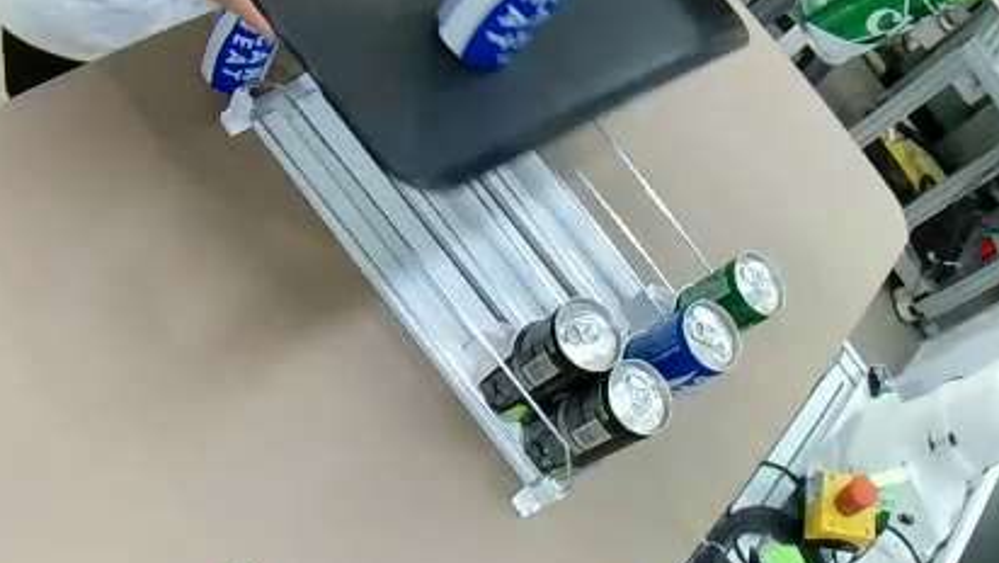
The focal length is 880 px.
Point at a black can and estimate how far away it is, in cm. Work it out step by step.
Location: (609, 416)
Edges: (579, 390), (617, 450)
Apparent size = √((617 - 579)² + (450 - 390)²) = 71 px
Real size ≈ 4.7 cm
Distance from the camera = focal length × real size / apparent size = 880 × 4.7 / 71 = 58.3 cm
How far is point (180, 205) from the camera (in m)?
0.610
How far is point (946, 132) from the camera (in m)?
2.454
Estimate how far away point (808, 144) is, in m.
0.970
